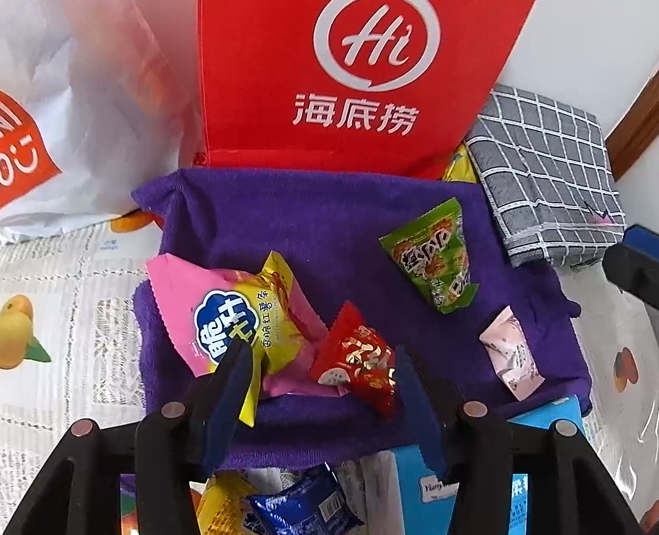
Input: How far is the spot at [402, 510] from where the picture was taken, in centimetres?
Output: about 12.1 centimetres
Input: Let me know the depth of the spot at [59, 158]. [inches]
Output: about 5.8 inches
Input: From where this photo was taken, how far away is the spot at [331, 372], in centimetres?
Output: about 17.3 centimetres
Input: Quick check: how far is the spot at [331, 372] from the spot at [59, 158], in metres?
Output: about 0.217 metres
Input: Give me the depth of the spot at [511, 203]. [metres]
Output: about 0.264 metres
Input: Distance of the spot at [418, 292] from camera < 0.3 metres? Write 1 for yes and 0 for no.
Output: 1
